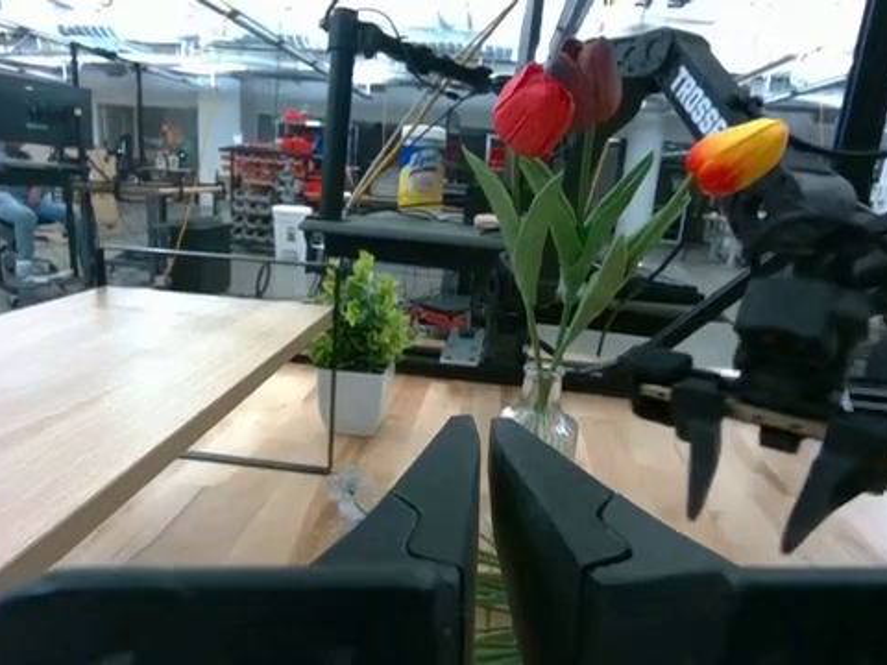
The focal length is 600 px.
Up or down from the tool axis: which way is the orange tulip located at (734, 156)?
It's up.

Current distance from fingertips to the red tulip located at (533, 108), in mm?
I estimate 247 millimetres.

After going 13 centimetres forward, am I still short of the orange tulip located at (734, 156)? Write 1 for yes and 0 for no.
1

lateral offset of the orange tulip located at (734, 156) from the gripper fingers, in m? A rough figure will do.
Something like 0.16 metres right.

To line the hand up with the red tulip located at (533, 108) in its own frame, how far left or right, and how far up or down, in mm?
Shift 42 millimetres right and 63 millimetres up.

